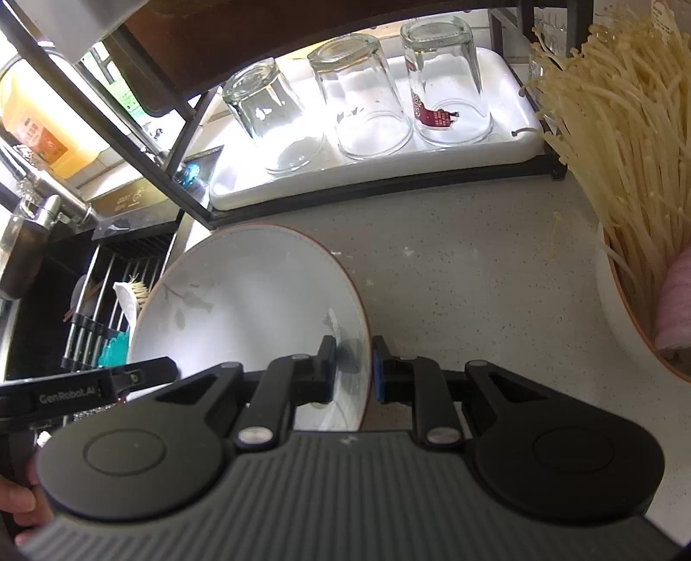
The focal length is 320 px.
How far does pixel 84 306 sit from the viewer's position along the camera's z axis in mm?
359

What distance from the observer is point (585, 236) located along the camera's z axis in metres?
0.159

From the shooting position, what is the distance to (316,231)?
0.227m

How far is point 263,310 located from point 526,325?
154 millimetres

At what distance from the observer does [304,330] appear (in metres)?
0.178

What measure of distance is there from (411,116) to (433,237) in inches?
4.21

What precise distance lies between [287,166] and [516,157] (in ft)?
0.582

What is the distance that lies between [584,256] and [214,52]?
295 mm

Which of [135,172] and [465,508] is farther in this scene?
[135,172]

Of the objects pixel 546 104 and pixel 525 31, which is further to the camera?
pixel 525 31

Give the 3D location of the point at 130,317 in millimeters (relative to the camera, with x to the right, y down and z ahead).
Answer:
(-282, 53, 350)

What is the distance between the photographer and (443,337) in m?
0.170

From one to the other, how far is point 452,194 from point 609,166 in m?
0.127

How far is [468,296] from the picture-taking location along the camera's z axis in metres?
0.174

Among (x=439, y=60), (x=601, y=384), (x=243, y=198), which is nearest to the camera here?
(x=601, y=384)

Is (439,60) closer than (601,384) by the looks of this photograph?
No

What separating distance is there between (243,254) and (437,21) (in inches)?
7.95

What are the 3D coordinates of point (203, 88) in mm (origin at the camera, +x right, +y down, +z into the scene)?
(-121, -160, 216)

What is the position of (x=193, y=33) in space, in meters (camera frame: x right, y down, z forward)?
(-0.114, -0.180, 0.162)

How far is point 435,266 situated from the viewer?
7.40 inches

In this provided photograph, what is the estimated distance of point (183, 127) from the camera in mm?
231

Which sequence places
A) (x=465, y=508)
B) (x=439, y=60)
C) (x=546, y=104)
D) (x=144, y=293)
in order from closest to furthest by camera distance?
(x=465, y=508) < (x=546, y=104) < (x=439, y=60) < (x=144, y=293)

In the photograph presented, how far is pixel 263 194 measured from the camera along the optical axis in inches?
9.35
